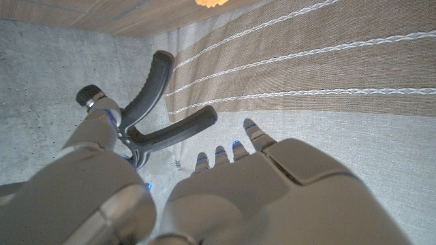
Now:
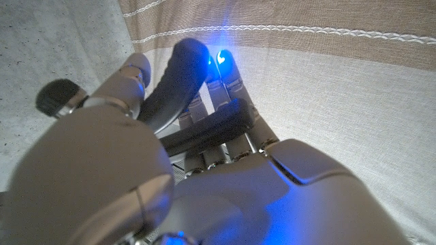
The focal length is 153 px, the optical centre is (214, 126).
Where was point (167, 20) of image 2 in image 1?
[196, 96]
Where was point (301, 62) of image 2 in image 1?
[318, 120]
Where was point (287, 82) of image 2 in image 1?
[309, 139]
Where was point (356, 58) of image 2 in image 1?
[377, 113]
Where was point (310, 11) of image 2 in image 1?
[316, 78]
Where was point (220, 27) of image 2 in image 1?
[238, 97]
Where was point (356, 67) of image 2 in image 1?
[381, 121]
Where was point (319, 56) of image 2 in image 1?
[335, 114]
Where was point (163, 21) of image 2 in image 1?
[193, 97]
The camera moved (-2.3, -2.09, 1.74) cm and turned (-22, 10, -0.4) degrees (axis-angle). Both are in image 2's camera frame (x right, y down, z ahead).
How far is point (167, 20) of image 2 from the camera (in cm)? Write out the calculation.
In image 1: (196, 96)
Lens distortion: small, but non-square pixels can throw off triangulation
Depth ≈ 61.0 cm
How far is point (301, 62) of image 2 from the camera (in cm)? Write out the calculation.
In image 1: (318, 120)
Lens distortion: small, but non-square pixels can throw off triangulation
Depth ≈ 44.4 cm
